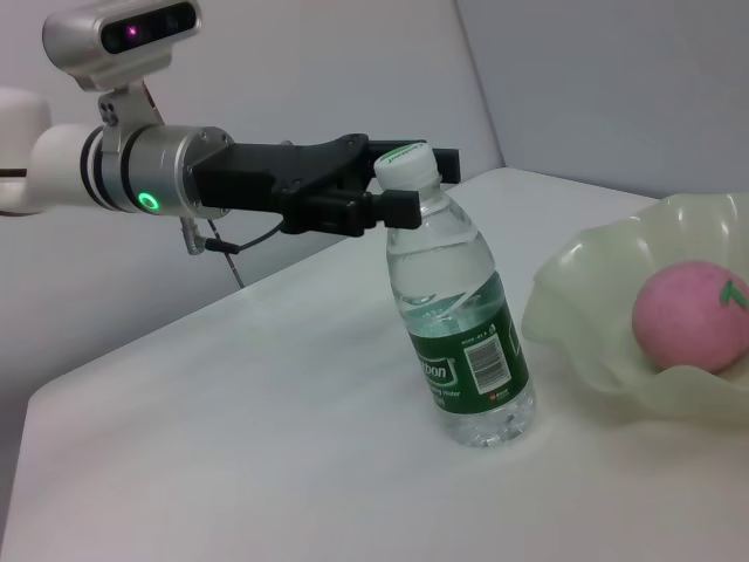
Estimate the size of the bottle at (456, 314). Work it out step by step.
Real size ≈ 17.9 cm
Opposite edges: (401, 149), (499, 443)
Apparent size = sqrt((499 - 401)^2 + (443 - 149)^2) = 310 px
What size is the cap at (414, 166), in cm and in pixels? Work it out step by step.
Real size ≈ 3.0 cm
Opposite edges: (378, 179), (435, 160)
Apparent size = sqrt((435 - 378)^2 + (179 - 160)^2) = 60 px
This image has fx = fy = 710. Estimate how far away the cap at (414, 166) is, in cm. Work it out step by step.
Distance = focal length * real size / apparent size = 710 * 3.0 / 60 = 35.5 cm
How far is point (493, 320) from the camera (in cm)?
38.2
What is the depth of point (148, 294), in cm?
79.5
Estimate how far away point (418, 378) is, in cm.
51.1
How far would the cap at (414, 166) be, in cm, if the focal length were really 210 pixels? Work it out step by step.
Distance = focal length * real size / apparent size = 210 * 3.0 / 60 = 10.5 cm
